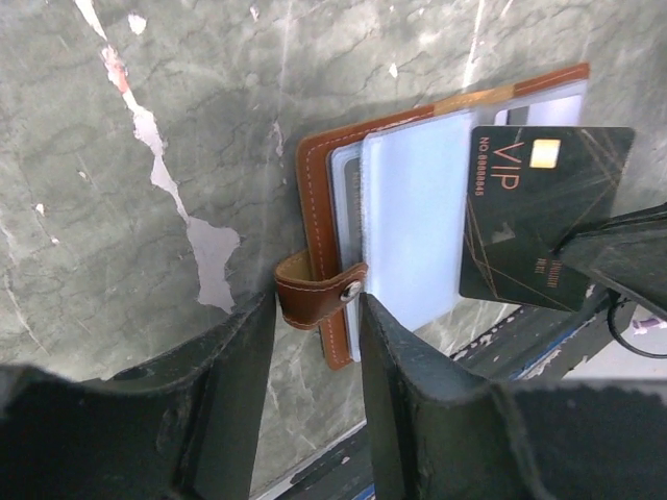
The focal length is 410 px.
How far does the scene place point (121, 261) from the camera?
0.119 m

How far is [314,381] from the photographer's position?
18.5 cm

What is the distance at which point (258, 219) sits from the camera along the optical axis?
5.41 inches

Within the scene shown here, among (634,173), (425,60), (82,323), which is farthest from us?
(634,173)

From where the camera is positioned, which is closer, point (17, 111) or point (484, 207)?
point (17, 111)

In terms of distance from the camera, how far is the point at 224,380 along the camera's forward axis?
3.25 inches

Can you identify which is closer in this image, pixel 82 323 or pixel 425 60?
pixel 82 323

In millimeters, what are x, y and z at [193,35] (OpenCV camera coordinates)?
(-36, -57, 106)

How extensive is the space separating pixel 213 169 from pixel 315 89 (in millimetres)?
41

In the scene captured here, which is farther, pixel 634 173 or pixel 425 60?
pixel 634 173

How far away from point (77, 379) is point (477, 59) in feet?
0.597

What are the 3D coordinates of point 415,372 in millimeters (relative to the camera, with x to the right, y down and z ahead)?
(15, 22, 75)

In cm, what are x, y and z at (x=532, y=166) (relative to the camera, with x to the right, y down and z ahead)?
(7.7, -3.3, 15.6)

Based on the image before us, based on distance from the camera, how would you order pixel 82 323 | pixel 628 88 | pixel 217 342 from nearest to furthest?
pixel 217 342 → pixel 82 323 → pixel 628 88

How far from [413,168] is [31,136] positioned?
0.111 m

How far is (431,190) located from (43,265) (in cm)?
12.7

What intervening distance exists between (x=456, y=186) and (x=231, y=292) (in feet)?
0.316

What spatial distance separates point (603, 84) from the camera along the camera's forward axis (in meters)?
0.209

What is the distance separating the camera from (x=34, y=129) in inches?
3.80

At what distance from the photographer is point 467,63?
157 millimetres

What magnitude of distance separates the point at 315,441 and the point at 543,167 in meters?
0.162

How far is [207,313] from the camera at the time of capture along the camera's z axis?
141 millimetres

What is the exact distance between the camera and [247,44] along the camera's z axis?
0.372ft
